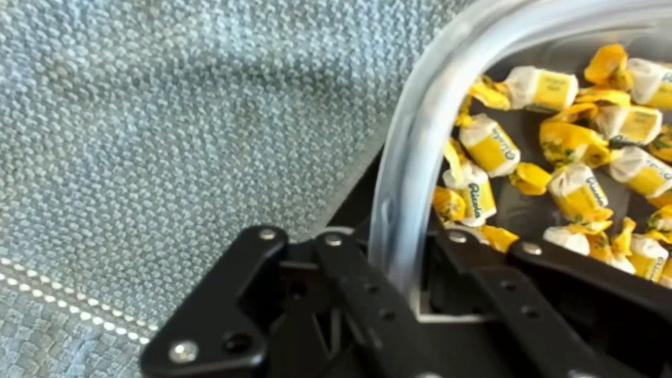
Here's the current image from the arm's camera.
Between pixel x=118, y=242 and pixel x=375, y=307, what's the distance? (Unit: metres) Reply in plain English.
Straight-line distance, pixel x=118, y=242 to pixel x=375, y=307: 0.140 m.
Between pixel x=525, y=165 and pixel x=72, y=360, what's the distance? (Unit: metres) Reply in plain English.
Straight-line distance, pixel x=525, y=165 to pixel x=72, y=360: 0.218 m.
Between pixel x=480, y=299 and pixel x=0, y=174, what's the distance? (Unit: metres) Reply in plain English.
Straight-line distance, pixel x=480, y=299 to pixel x=0, y=174: 0.189 m.
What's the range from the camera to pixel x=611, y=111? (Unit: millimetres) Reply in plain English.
Pixel x=611, y=111 sits 167 mm from the camera.
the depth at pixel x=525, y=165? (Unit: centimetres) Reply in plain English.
The distance between the lens and pixel x=525, y=165 is 17.6 cm.
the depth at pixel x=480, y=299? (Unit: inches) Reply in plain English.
Relative to the camera, pixel x=480, y=299 sits at a depth of 4.1 in.
